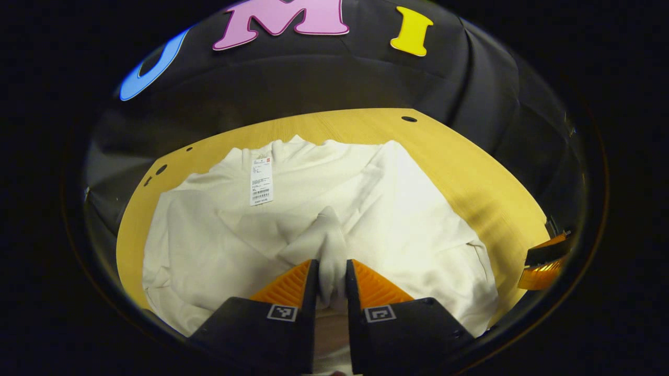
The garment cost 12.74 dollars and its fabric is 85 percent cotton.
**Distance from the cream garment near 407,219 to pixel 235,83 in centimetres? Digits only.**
53.8

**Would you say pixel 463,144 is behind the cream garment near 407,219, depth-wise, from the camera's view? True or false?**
true

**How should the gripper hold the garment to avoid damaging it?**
Pinch gently, don't yank

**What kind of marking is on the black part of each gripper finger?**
A square black-and-white marker

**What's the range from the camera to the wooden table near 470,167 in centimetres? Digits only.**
28.6

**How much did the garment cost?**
The garment cost 12.74 dollars.

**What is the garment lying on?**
A light wooden table

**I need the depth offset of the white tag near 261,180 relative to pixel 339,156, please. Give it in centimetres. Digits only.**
-4.8

